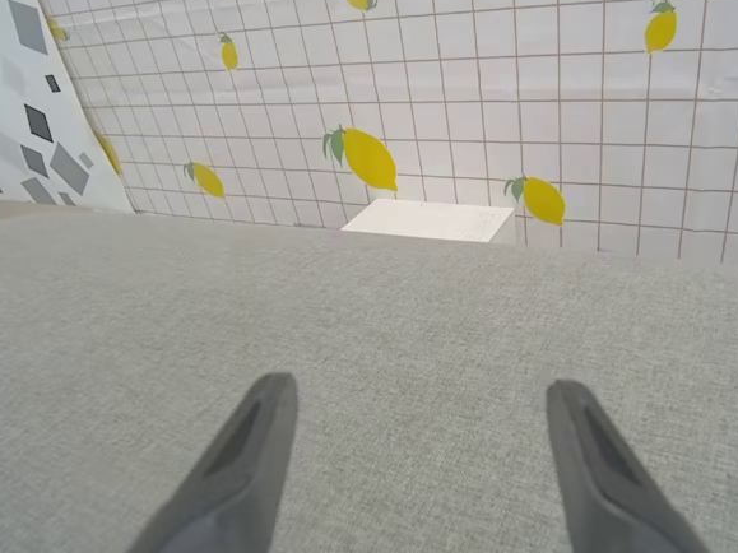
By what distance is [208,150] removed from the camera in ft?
3.551

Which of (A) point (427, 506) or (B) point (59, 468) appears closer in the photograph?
(A) point (427, 506)

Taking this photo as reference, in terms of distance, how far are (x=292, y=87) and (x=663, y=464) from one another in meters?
0.843

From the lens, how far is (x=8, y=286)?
37.4 centimetres

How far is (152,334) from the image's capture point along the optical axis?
288 mm

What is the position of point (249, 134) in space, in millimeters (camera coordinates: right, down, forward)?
(-184, -219, 1016)

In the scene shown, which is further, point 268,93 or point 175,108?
point 175,108

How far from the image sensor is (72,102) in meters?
1.186

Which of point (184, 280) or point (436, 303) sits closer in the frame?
point (436, 303)

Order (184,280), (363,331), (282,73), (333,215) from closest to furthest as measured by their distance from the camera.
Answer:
(363,331), (184,280), (282,73), (333,215)

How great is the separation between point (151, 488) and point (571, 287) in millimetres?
184

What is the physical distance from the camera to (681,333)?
22.5 cm

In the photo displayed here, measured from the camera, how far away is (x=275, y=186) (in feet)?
3.441

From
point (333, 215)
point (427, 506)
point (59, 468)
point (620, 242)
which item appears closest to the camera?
point (427, 506)

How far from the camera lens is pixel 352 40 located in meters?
0.844

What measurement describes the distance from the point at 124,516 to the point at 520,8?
69.0 cm

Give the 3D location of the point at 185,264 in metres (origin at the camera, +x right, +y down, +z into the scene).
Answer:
(-0.100, -0.006, 0.355)

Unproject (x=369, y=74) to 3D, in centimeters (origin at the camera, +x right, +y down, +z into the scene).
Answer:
(0.3, -26.4, 85.8)

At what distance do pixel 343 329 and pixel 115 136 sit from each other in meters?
1.057

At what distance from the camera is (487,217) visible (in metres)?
0.840

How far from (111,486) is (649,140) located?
68.8 centimetres

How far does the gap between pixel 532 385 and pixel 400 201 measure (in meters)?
0.734

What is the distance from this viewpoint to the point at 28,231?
18.57 inches
